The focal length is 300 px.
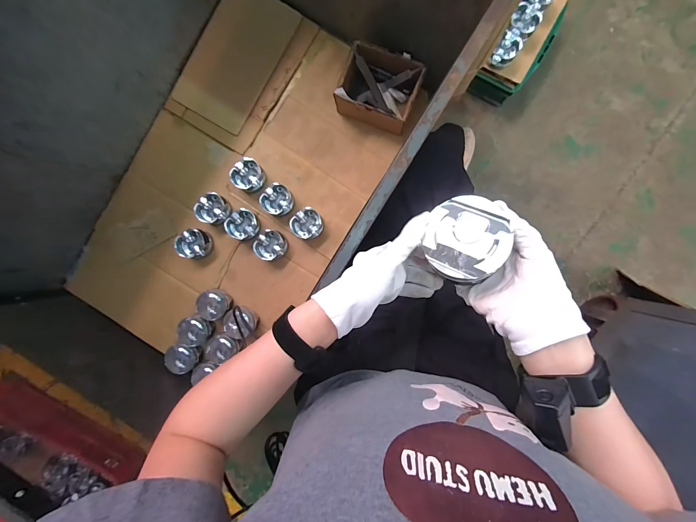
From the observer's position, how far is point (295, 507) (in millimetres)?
181

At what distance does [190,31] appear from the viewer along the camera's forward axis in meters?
0.805

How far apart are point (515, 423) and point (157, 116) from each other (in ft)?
3.485

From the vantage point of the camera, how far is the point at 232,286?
2.808 feet

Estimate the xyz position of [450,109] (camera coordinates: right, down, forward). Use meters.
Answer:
(0.345, -0.507, 0.991)

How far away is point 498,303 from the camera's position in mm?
289

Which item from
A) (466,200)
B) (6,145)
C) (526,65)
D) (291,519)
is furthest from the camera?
(526,65)

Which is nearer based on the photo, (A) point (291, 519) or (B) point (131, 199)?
(A) point (291, 519)

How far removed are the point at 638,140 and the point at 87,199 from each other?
1.721m

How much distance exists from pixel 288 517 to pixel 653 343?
920mm

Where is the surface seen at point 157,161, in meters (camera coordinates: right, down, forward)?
(-0.563, -0.293, 0.871)

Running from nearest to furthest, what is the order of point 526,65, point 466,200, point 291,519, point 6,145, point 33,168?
point 291,519 < point 466,200 < point 6,145 < point 33,168 < point 526,65

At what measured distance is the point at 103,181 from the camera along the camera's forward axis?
32.88 inches

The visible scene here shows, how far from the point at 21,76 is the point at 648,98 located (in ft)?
5.449

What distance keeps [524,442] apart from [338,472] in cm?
14.6

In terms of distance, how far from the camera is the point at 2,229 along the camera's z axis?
2.299 feet

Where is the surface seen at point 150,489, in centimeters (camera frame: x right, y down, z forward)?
(-14.4, 16.7, 21.6)

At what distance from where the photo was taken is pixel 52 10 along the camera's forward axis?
0.532 metres

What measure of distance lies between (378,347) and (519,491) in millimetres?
233

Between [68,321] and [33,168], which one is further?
[68,321]

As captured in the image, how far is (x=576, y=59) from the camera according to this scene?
38.54 inches

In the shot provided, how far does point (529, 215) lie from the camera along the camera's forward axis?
3.277 feet
